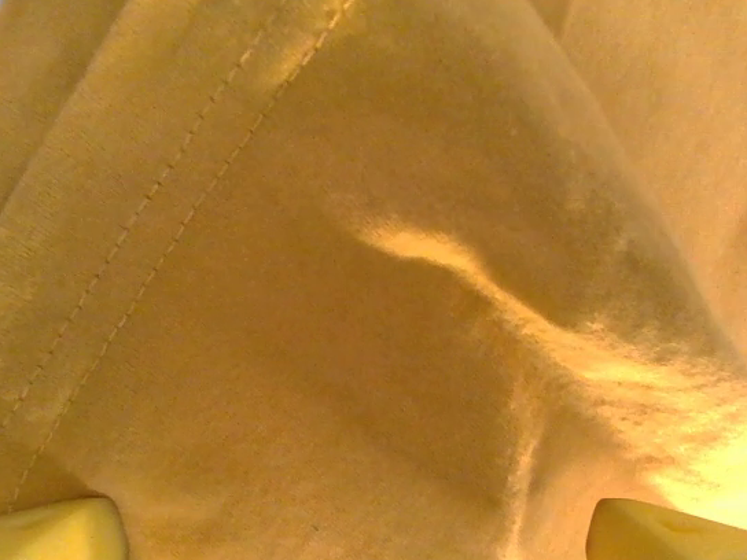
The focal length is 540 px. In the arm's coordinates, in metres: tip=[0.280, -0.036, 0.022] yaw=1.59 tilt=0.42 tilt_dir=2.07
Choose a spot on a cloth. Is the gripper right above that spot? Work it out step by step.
Cloth: at (359, 284)
Spot straight below the gripper: (335, 502)
Offset right in the image ≈ 0.005 m
Offset up in the image ≈ 0.041 m
Image right, in the arm's axes = (cos(yaw), sin(yaw)) = (cos(1.59), sin(1.59)) = (-0.019, 1.000)
Image up, in the arm's axes = (-sin(yaw), cos(yaw)) = (-1.000, -0.019)
Move = offset right × image right + offset up × image up = 0.005 × (-0.019, 1.000) + 0.041 × (-1.000, -0.019) = (-0.041, 0.004) m
New position = tip + move = (0.280, -0.036) + (-0.041, 0.004) = (0.239, -0.032) m
Distance to move = √((-0.041)² + 0.004²) = 0.041 m
Lined up (within 0.02 m)? 0.041 ≥ 0.02, so no
